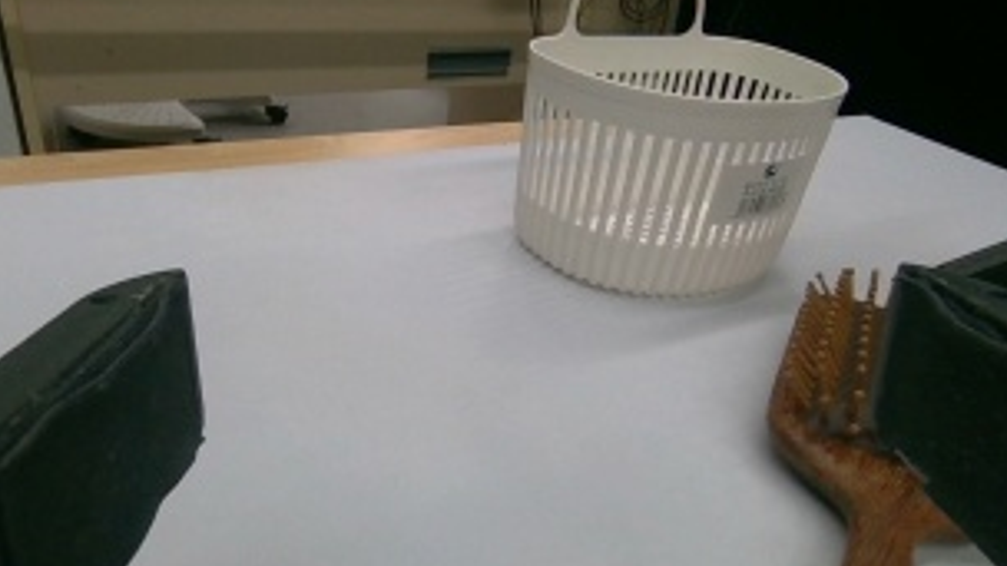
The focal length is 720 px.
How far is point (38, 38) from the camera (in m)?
1.239
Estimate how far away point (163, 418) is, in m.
0.081
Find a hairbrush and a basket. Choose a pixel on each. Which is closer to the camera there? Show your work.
Hairbrush: at (833, 402), depth: about 25.3 cm
Basket: at (670, 167), depth: about 30.9 cm
Comparison: 25.3 < 30.9
Closer: hairbrush
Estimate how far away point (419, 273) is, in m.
0.347
